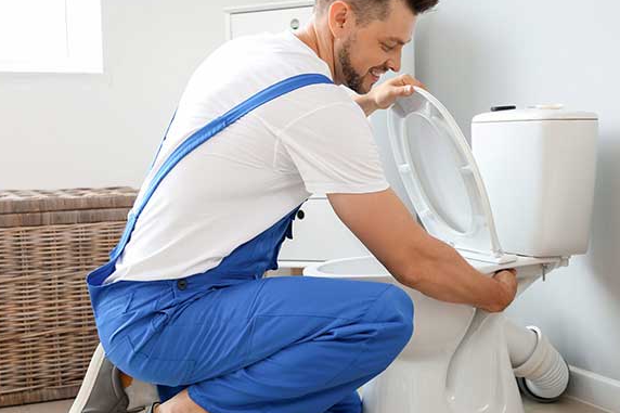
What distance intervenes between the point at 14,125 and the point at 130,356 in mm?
1504

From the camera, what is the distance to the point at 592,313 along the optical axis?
248 centimetres

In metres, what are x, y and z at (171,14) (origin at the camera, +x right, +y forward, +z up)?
(-0.48, 3.40, 0.67)

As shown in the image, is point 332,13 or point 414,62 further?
point 414,62

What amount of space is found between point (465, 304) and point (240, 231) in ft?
1.74

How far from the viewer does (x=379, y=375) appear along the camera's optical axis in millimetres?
2214

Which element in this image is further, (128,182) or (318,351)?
(128,182)

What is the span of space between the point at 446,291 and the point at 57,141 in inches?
67.4

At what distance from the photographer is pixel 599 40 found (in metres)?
2.41

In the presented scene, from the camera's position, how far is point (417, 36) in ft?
10.8

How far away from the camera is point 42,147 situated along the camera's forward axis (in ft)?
10.5

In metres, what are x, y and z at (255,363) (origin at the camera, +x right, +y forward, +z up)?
(-0.11, 1.88, -0.31)

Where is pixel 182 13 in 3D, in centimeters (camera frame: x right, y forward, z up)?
(-45, 342, 68)

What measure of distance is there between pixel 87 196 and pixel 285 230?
93 cm

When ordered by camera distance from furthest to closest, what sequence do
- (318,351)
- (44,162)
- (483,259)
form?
(44,162)
(483,259)
(318,351)

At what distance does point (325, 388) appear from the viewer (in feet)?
6.27

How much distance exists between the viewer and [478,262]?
85.5 inches

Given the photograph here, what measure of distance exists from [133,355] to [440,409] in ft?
2.42

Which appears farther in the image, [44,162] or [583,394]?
[44,162]

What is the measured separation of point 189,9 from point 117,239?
1024 mm

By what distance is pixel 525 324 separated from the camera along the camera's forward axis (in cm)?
277

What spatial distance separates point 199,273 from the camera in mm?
1879

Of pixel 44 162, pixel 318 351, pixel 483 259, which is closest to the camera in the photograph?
pixel 318 351
